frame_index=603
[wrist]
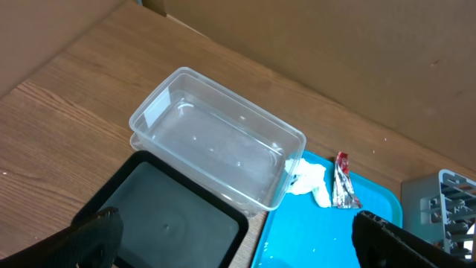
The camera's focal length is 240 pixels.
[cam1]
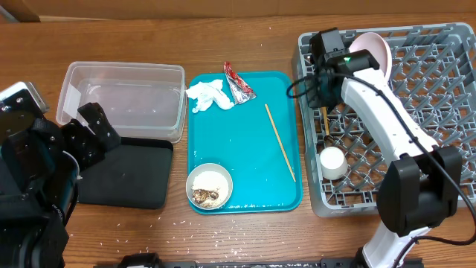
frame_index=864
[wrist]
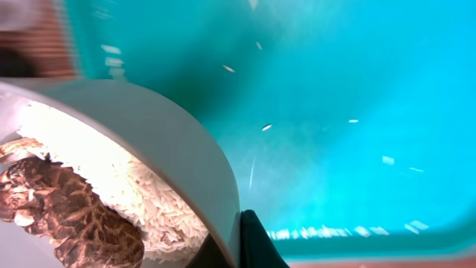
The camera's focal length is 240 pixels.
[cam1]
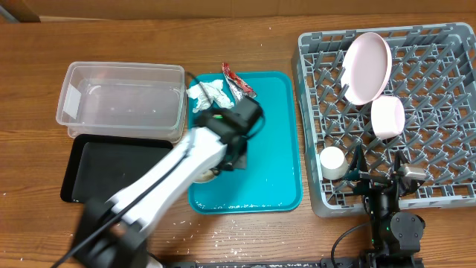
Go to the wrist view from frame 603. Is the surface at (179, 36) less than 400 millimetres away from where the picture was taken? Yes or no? no
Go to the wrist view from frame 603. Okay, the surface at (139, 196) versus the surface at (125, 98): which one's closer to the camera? The surface at (139, 196), I think.
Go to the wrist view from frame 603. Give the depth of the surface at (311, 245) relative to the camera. About 506 millimetres from the camera.
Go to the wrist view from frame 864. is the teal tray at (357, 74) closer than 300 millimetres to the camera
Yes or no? yes
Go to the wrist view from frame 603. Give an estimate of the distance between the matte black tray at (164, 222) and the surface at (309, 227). Around 306 millimetres.
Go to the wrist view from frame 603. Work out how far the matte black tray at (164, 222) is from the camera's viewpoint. Estimated at 462 millimetres.
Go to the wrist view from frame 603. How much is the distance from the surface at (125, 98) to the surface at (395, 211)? 704 millimetres or so.
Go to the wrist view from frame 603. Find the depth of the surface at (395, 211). 580 millimetres from the camera.
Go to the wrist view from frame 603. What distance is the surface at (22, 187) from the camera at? I'd say 440 millimetres.
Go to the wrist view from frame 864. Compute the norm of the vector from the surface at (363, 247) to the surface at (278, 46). It's about 184 millimetres.
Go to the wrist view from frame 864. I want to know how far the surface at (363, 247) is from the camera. 209 millimetres or so.
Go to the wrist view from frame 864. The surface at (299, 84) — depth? Close to 163 millimetres.
